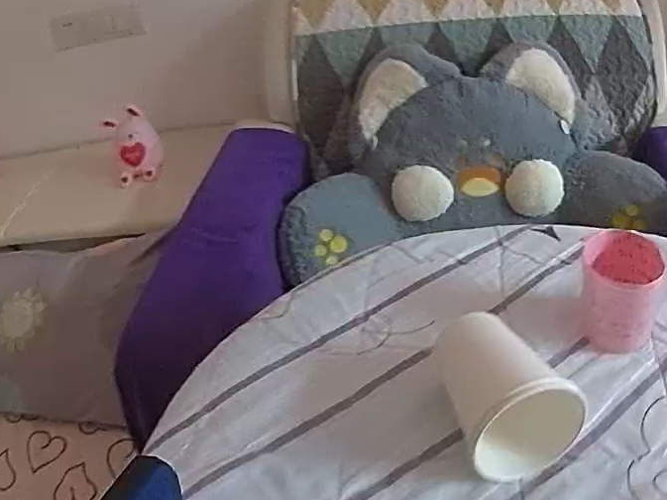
If a divider is placed between the purple armchair at column 200, row 269 and the white paper cup at column 506, row 393, on which side of it in the image does the purple armchair at column 200, row 269 end up, right or left? left
For which would a laser rangefinder at the camera measure a longer light flight time: the white paper cup at column 506, row 393 or the purple armchair at column 200, row 269? the purple armchair
To centre the white paper cup at column 506, row 393, which direction would be counterproductive to pan, left or right? left
Someone meant to say 'the right one' of the pink cup at column 624, row 288 and the white nightstand at column 60, row 199, as the camera sees them, but said 'the left one' by mistake. Which did they intend, the white nightstand at column 60, row 199 or the pink cup at column 624, row 288? the pink cup
If a point cloud filter discards everything beyond a cutoff distance, which of the purple armchair at column 200, row 269 or the white nightstand at column 60, row 199 could survive while the other is cut? the purple armchair
